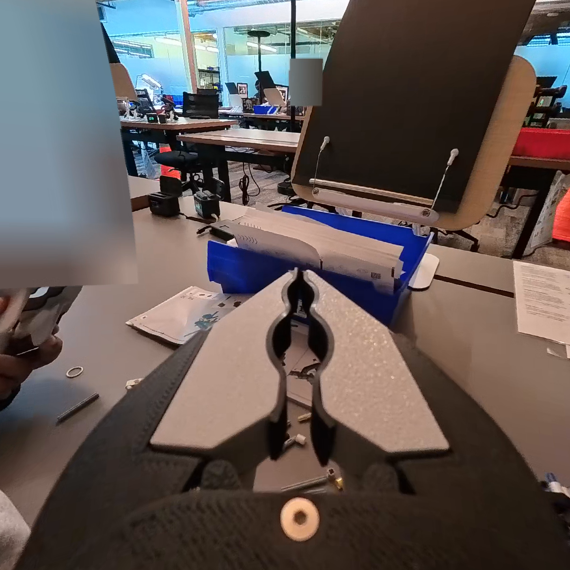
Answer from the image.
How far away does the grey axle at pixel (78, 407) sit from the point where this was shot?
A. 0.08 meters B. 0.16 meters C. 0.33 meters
C. 0.33 meters
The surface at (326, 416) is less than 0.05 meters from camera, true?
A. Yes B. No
B. No
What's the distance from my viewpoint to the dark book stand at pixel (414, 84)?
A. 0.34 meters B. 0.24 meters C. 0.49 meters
C. 0.49 meters
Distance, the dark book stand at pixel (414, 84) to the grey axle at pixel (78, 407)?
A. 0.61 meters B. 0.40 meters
A. 0.61 meters
